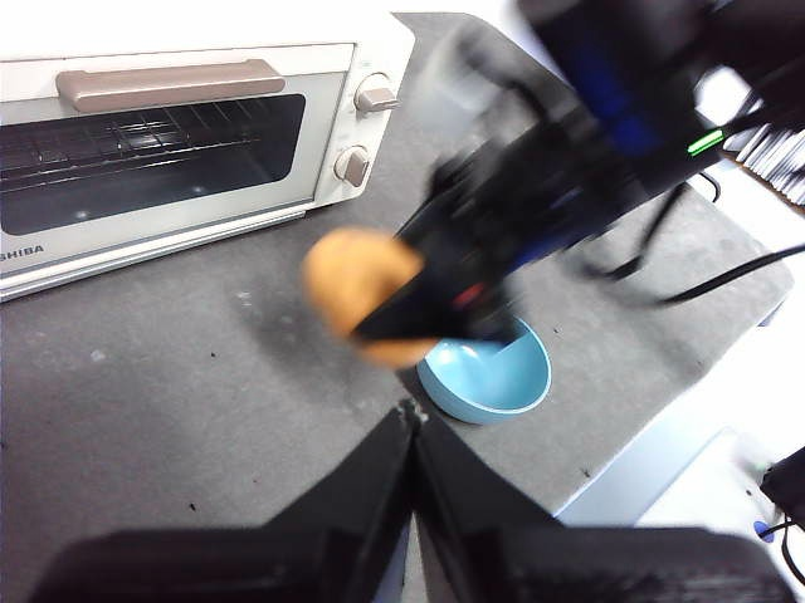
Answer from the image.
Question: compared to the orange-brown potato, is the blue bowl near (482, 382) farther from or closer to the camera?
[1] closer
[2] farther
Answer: [2] farther

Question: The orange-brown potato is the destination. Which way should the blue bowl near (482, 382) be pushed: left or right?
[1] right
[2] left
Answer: [2] left

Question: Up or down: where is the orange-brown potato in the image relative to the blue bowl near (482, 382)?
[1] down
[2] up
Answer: [2] up

